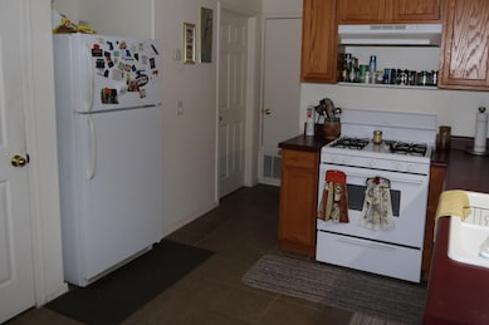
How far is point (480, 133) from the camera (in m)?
3.04
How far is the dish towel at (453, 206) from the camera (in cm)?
185.3
